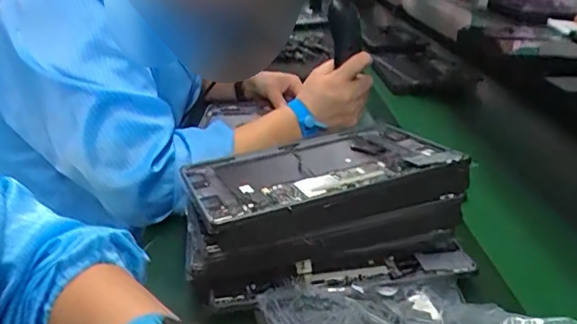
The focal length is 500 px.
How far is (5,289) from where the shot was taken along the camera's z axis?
29.1 centimetres

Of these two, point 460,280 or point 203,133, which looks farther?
point 203,133

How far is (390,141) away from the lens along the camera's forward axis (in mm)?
559

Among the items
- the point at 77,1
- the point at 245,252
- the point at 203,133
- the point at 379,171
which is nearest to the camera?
the point at 245,252

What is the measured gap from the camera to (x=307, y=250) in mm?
457

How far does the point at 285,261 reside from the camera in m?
0.457

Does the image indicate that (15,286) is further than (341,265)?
No

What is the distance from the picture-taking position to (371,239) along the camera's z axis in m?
0.466

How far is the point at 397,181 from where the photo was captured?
17.99 inches

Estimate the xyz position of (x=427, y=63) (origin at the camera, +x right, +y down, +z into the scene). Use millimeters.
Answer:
(314, -222, 1137)

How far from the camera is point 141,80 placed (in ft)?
1.967

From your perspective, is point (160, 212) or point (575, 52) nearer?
point (160, 212)

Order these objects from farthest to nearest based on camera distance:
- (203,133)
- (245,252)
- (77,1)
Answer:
(203,133) → (77,1) → (245,252)

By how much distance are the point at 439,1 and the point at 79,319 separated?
4.913ft

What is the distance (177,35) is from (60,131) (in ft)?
1.249

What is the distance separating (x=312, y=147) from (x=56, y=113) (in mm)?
299

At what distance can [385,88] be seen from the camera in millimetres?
1016

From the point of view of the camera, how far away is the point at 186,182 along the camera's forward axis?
0.499 m

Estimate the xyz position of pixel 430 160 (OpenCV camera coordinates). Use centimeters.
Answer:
(13.5, -0.1, 47.9)

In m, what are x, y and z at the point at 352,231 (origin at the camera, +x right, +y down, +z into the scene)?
(0.057, 0.062, 0.449)

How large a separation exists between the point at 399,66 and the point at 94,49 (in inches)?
27.85

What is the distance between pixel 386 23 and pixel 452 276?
1071 millimetres

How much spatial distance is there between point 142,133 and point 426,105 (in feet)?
2.085
